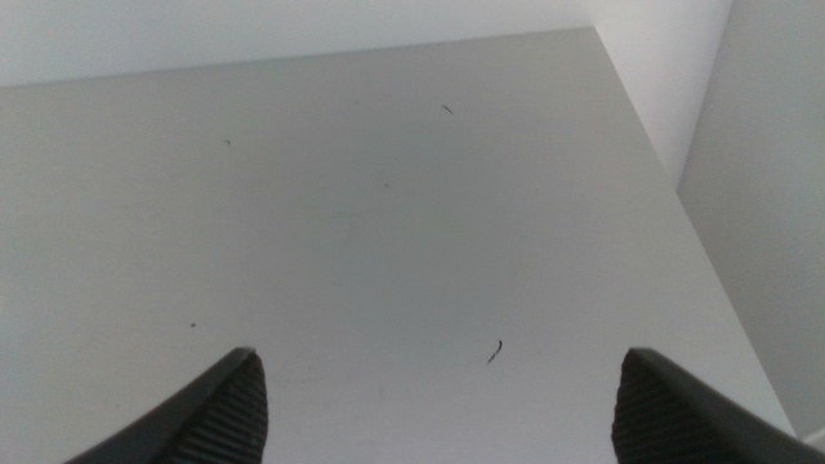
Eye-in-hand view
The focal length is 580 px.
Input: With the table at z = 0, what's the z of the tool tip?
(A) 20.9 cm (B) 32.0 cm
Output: A
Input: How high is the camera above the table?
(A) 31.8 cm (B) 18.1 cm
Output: A
